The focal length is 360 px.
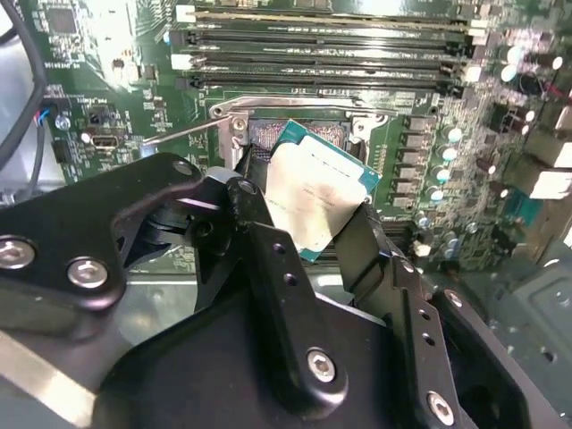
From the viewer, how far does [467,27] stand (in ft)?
0.558

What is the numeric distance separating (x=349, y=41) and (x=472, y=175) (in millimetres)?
122

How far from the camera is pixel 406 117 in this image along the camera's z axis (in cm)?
21.1

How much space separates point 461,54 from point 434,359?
0.165 metres

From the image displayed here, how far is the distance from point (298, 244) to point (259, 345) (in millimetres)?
94

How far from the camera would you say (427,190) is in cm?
23.6

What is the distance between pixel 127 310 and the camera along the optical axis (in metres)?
0.233

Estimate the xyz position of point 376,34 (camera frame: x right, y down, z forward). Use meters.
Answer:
(0.049, -0.094, 0.186)

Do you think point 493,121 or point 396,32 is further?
point 493,121

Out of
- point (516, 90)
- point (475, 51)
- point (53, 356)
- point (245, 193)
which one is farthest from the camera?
point (516, 90)

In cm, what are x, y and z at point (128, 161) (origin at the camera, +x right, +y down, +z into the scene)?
(-9.6, -3.1, 21.6)

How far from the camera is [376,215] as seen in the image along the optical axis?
152 millimetres

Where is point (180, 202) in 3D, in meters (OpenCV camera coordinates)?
(-0.030, -0.003, 0.102)

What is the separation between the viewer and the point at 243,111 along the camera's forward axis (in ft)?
0.658

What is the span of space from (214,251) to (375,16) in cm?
15.1

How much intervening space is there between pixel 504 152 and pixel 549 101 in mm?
36

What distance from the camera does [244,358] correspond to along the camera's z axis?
0.067 m

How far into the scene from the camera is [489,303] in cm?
24.2

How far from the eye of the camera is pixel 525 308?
8.43 inches

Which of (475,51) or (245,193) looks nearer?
(245,193)

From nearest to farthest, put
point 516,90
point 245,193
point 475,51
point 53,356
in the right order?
point 53,356
point 245,193
point 475,51
point 516,90

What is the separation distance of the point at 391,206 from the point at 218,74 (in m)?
0.139

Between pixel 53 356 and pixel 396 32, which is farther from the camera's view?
pixel 396 32
